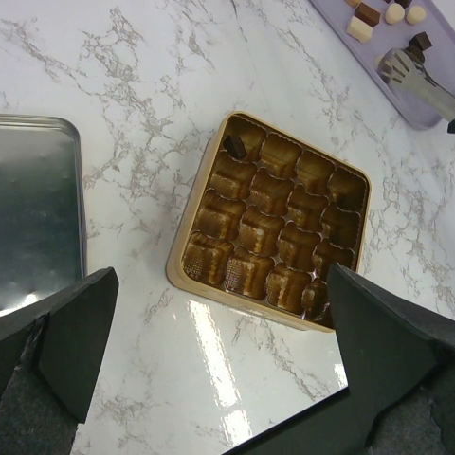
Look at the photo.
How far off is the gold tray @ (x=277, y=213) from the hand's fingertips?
10 inches
